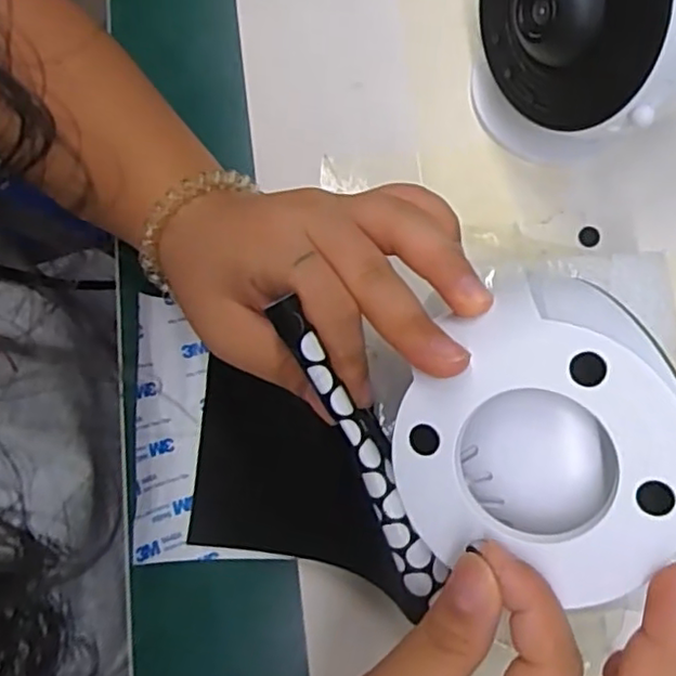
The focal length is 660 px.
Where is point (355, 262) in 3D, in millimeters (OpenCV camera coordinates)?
(6, -24, 215)

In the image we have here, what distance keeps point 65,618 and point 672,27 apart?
33.0cm

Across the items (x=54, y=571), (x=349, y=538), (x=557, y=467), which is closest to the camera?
(x=557, y=467)

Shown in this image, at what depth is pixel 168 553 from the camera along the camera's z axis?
30.3 centimetres

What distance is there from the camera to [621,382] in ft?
0.61

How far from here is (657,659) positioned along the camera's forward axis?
177 mm

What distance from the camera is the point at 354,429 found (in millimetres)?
210

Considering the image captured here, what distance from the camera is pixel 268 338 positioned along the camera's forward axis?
0.23m

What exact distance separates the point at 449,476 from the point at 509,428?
0.087 ft

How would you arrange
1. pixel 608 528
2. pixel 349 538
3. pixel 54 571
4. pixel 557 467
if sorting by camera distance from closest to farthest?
pixel 608 528, pixel 557 467, pixel 54 571, pixel 349 538

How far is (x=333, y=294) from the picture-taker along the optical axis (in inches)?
8.34

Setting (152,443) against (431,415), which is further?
(152,443)

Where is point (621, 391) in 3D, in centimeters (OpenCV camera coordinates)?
(7.9, 1.5, 18.6)

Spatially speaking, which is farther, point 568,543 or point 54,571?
point 54,571

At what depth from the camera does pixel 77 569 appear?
289 mm

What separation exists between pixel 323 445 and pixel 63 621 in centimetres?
13.3

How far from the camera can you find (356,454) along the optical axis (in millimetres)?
211

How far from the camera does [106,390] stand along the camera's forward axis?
0.39 m

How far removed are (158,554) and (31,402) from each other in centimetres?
8.8

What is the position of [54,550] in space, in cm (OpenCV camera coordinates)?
(-12.0, 9.0, 28.1)

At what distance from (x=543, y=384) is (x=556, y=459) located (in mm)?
34

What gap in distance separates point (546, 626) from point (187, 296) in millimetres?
161

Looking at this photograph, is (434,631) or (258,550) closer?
(434,631)
